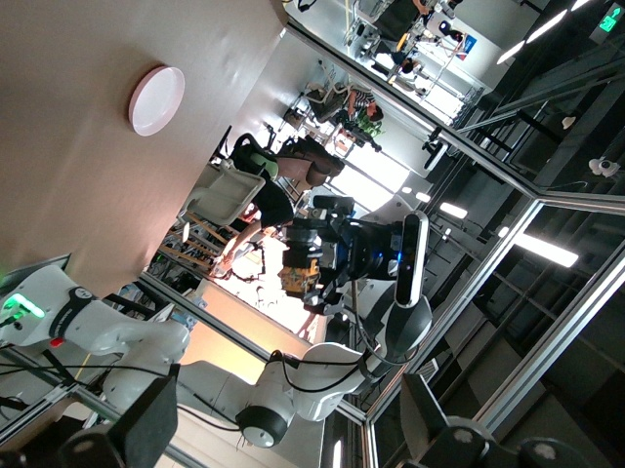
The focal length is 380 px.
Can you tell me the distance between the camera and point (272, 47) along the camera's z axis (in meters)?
1.399

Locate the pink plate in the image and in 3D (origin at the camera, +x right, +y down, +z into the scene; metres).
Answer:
[157, 100], at (-0.378, -0.329, 0.901)

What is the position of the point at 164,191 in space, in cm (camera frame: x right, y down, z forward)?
(-51.4, -15.9, 128.4)

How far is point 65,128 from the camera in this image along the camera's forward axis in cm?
70.8

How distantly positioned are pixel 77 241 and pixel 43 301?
18.2 cm

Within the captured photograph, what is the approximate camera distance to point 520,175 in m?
1.363

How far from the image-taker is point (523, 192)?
1.384m

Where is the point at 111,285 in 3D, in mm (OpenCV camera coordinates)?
(-730, 169, 1348)

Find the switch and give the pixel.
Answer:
(298, 274)

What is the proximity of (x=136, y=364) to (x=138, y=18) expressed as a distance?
0.712 meters

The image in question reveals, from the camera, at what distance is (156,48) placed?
80.6 centimetres

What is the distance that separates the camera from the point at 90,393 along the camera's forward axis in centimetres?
120.8

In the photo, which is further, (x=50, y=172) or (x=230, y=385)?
(x=230, y=385)

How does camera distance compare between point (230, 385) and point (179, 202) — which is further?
point (179, 202)

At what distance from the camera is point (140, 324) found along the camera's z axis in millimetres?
931

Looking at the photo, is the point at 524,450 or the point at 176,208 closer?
the point at 524,450

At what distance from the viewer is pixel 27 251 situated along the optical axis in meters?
0.820

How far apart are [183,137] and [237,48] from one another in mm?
320

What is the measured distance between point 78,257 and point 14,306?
212mm
